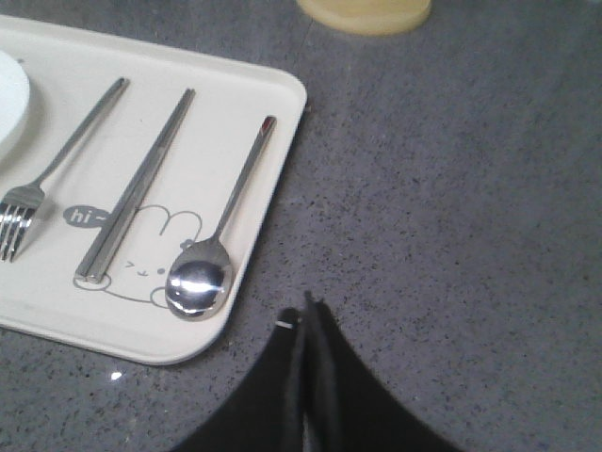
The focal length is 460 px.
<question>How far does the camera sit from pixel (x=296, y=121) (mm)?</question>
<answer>359</answer>
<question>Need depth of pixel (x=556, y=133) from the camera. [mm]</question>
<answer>391</answer>
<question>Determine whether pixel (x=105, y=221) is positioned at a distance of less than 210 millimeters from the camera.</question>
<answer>No.</answer>
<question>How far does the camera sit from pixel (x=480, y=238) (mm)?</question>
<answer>315</answer>
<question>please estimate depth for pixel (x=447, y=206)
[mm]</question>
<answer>331</answer>
